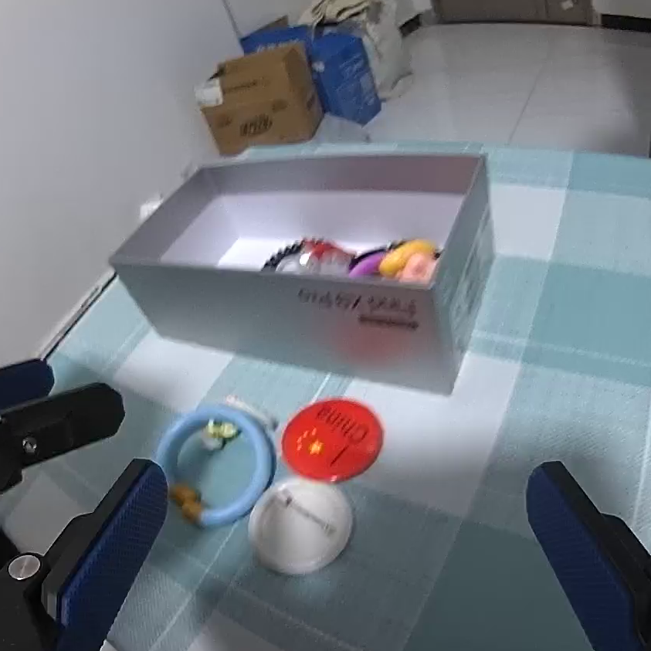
1. As seen in the photo, which lies farther from the camera: the grey box near column 411, row 201 or the red badge near column 334, row 438?
The grey box.
2. Would the red badge near column 334, row 438 go between two walls 9 centimeters apart? Write 1 for yes and 0 for no.
1
